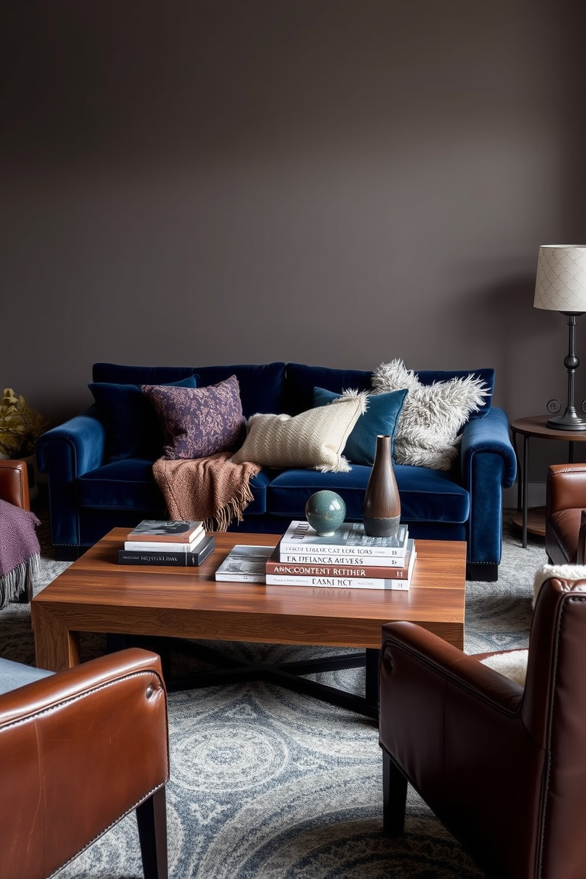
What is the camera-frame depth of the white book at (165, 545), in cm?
253.7
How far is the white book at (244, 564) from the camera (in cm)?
244.7
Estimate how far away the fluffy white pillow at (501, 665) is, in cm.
173.5
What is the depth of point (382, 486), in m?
2.426
